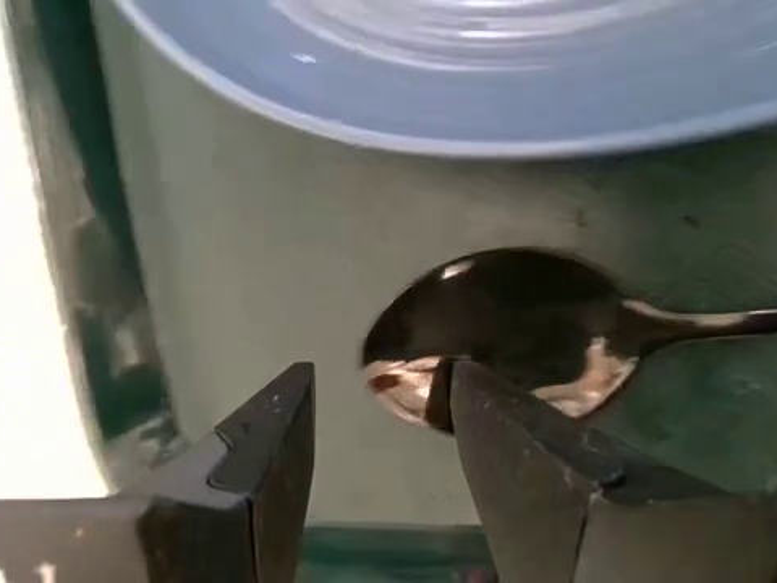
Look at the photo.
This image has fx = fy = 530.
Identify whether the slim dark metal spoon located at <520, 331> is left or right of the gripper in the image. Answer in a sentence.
To center on the slim dark metal spoon located at <520, 331>, the arm must translate right.
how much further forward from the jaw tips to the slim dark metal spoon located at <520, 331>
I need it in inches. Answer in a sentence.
In the pointing direction, the distance still to close between the jaws and the slim dark metal spoon located at <520, 331> is 0.5 in.
